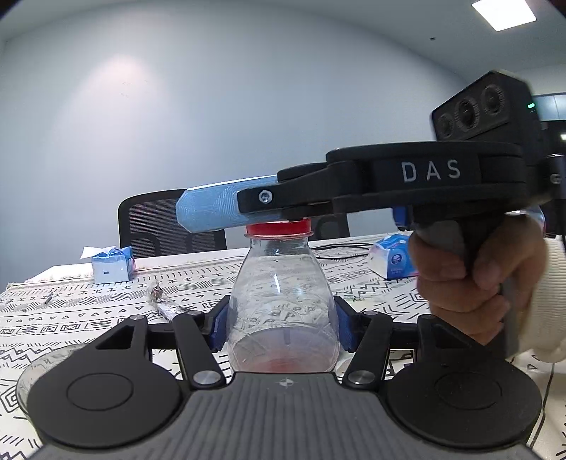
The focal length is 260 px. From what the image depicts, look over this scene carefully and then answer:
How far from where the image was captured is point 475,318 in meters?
0.119

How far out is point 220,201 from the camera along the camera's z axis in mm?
101

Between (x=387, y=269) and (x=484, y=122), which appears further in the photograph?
(x=387, y=269)

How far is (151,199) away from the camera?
983 millimetres

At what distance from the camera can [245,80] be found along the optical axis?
5.737ft

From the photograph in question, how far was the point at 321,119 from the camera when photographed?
1.999 meters

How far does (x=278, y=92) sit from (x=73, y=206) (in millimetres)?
1743

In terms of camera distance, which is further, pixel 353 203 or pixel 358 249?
pixel 358 249

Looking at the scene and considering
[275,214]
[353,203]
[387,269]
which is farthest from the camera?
[387,269]

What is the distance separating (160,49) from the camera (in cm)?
146.1

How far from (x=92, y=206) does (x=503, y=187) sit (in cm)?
193.3

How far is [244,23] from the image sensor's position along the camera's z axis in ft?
5.526

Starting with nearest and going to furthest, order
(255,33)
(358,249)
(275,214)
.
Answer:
(275,214), (358,249), (255,33)

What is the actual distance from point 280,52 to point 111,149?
1.543 meters

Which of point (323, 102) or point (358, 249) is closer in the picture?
point (358, 249)

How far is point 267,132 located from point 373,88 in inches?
49.36

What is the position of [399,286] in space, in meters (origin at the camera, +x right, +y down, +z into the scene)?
(0.236, 0.099, 0.503)

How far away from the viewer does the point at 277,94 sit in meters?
1.852

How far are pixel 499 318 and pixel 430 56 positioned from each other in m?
3.859

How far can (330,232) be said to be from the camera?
1.355m

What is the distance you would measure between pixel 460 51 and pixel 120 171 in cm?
409.5

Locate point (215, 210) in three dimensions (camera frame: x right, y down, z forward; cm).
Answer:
(-2.7, -1.1, 10.2)

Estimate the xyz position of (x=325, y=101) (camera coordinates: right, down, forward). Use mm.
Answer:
(340, -1154, 1997)
